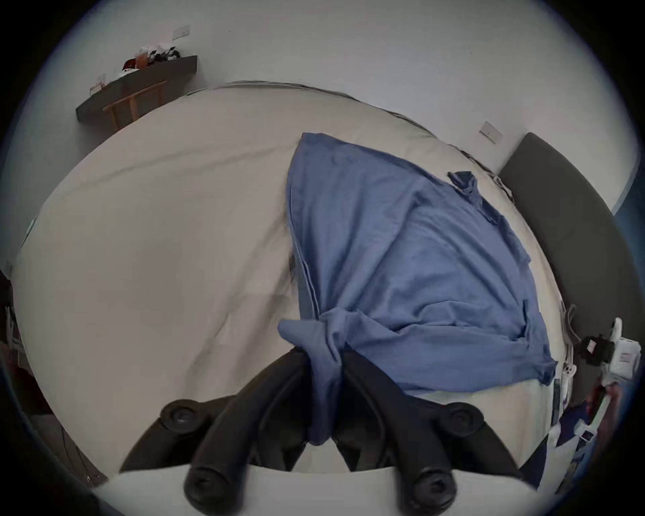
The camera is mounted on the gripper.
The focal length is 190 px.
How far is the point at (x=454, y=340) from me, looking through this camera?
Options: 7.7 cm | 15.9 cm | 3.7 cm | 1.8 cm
15.9 cm
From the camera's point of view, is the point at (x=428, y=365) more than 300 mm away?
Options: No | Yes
No
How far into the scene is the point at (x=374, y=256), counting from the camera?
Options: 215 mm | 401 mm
215 mm
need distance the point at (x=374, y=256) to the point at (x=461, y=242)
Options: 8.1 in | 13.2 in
8.1 in
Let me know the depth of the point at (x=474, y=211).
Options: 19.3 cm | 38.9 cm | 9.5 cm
38.9 cm
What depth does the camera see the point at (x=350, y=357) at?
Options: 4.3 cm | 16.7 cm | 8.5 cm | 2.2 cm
8.5 cm
